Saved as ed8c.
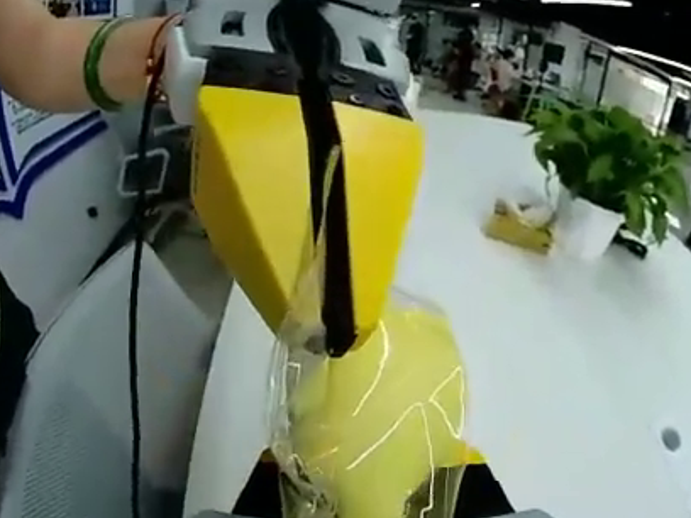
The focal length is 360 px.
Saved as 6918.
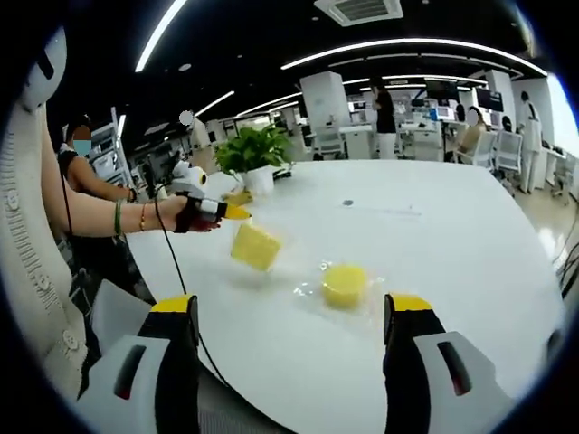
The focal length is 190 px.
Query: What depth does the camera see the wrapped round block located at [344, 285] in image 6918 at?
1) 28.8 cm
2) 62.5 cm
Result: 1
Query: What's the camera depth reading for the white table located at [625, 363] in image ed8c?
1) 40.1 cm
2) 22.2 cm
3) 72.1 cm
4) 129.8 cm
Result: 1
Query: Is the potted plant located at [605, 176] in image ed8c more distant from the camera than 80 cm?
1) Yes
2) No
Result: 2
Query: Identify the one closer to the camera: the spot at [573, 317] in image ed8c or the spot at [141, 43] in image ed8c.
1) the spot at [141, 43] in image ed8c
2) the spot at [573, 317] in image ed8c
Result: 1
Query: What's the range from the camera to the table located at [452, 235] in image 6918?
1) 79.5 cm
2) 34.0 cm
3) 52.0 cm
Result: 2
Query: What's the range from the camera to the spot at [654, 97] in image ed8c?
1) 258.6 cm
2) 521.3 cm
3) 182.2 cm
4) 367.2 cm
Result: 4
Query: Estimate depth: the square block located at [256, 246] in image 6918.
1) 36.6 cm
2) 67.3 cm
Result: 1
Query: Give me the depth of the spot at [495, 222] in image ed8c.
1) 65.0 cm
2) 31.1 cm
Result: 1
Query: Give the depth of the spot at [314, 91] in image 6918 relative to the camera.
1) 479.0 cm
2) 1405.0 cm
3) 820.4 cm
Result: 1
